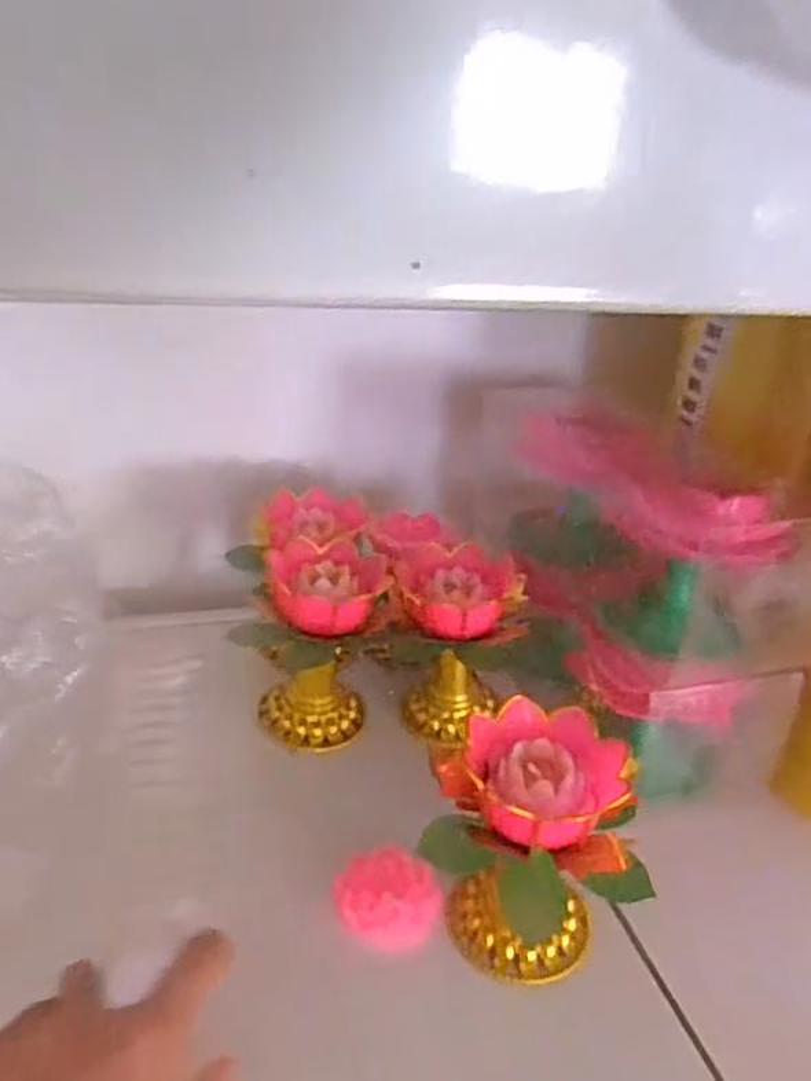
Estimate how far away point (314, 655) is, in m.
0.470
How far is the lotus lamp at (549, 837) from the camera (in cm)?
37.9
